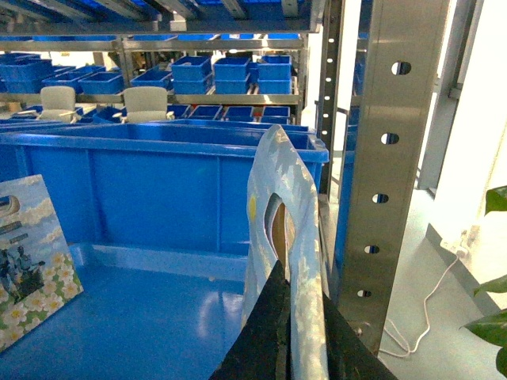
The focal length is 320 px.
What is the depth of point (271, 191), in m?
0.123
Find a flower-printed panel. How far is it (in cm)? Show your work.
Position in the image: (32, 265)
Edge pixels: (41, 176), (41, 322)
Apparent span = 322 - 176 = 146 px
Real span ≈ 15.9 cm
Distance from the camera = focal length * real span / apparent span = 320 * 15.9 / 146 = 34.8 cm
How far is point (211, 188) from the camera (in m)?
0.429
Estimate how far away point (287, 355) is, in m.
0.074
